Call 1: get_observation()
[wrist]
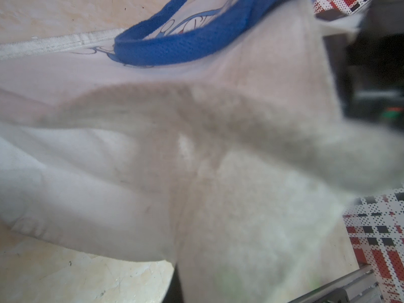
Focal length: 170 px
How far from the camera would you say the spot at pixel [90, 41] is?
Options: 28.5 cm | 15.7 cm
28.5 cm
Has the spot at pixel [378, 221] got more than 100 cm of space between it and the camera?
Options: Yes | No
No
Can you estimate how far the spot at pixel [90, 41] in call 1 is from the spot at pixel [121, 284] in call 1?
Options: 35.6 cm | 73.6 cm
35.6 cm
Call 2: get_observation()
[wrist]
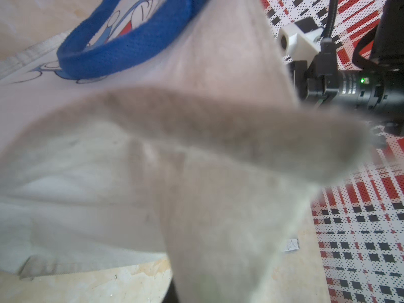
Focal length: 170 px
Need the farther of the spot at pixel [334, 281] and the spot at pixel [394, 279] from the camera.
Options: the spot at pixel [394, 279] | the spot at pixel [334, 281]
the spot at pixel [334, 281]
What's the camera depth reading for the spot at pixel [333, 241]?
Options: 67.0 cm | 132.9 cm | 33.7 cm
67.0 cm
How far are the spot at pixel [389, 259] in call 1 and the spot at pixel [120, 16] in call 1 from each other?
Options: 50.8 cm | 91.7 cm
91.7 cm
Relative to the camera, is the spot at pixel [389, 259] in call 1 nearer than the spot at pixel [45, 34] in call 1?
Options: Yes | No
No
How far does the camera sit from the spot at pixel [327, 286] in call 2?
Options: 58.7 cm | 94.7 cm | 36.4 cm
58.7 cm
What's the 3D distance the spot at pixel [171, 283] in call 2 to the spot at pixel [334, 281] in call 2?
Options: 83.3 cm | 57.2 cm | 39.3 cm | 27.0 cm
83.3 cm
